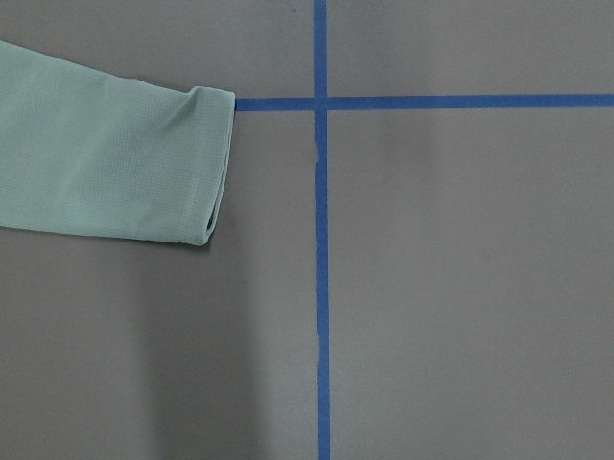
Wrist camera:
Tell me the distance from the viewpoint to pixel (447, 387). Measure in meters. Pixel (447, 387) sits about 0.355 m away.
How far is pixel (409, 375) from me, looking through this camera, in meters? Its depth is about 0.354 m.
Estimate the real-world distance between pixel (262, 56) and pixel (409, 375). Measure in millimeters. The distance is about 278 mm.
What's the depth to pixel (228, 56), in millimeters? Estimated at 347 mm.
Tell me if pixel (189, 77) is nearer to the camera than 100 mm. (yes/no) no
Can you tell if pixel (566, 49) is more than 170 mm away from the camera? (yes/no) yes
